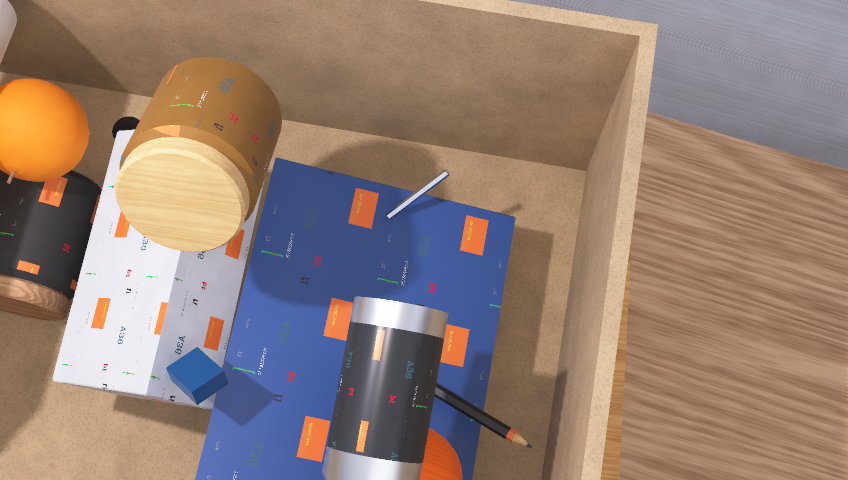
Query: Give me the depth of the jar at x=199, y=155.
Result: 0.547 meters.
Query: Distance of the pencil at x=479, y=416 from the lens?
Result: 0.674 meters.
Query: Could you estimate how far the block at x=197, y=375 is from the camera?
Result: 0.627 meters.
Query: Tell me whether pixel x=173, y=260 is closer to the camera than pixel x=724, y=39.
Result: Yes.
Query: Pixel x=266, y=157 is how far from the camera?
Result: 0.601 meters.
